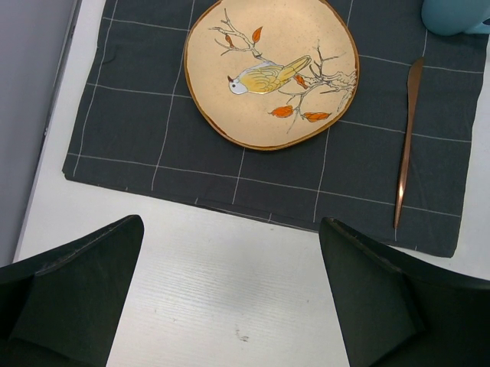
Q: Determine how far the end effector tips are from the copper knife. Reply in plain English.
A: Around 344 millimeters, I'd say.
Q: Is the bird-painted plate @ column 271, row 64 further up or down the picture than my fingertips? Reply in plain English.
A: The bird-painted plate @ column 271, row 64 is further up in the picture.
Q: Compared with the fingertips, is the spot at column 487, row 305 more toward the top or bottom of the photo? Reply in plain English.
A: The spot at column 487, row 305 is closer to the bottom edge than the fingertips.
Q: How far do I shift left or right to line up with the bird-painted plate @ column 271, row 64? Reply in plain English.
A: 39 millimeters to the right or so.
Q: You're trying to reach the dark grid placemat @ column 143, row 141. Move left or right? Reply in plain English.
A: I'd say left.
